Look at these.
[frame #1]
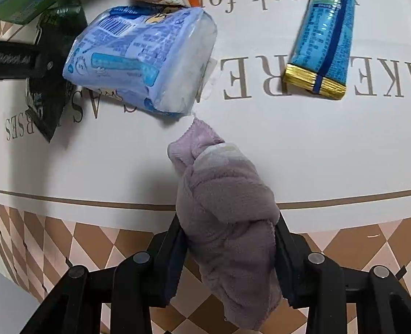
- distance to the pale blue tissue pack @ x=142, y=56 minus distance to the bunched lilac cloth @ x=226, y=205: 37 mm
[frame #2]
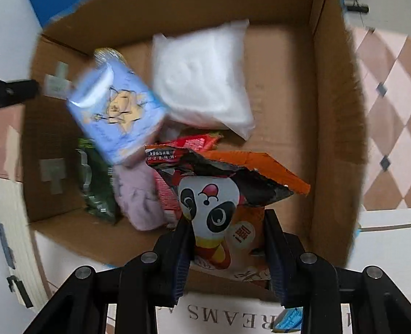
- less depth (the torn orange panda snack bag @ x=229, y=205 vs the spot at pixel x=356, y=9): The torn orange panda snack bag @ x=229, y=205
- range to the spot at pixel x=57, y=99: 248 mm
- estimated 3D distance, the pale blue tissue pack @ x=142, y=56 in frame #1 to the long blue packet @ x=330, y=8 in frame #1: 134 mm
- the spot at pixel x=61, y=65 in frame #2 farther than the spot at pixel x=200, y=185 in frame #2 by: 136 mm
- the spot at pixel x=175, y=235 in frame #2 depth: 96 mm
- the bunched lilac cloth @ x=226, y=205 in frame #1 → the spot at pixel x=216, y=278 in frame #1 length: 39 mm
